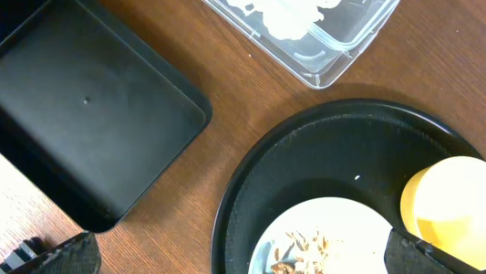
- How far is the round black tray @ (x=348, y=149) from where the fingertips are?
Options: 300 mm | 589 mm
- 300 mm
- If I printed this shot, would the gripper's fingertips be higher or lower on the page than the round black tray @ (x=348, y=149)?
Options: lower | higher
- lower
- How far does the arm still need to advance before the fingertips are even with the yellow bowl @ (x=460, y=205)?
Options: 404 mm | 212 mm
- 212 mm
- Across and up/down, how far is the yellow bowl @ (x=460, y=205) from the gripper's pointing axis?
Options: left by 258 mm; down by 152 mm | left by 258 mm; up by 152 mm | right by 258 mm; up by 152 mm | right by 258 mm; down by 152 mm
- right by 258 mm; down by 152 mm
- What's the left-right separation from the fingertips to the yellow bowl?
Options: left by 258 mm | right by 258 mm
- right by 258 mm
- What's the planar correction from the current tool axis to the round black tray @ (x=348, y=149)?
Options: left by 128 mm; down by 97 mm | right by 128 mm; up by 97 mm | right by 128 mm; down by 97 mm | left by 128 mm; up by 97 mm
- right by 128 mm; down by 97 mm
